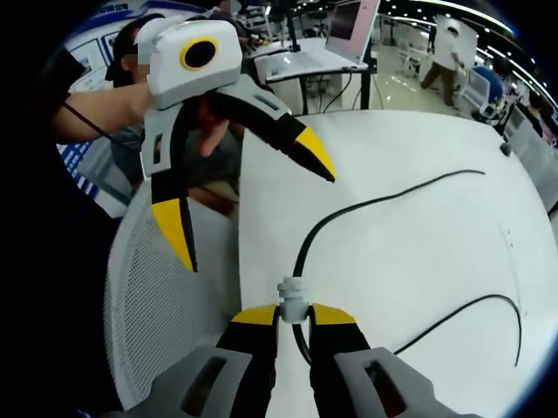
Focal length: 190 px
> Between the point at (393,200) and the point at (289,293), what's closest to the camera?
the point at (289,293)
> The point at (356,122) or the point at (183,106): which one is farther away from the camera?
the point at (356,122)
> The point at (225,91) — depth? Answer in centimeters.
12.4 cm
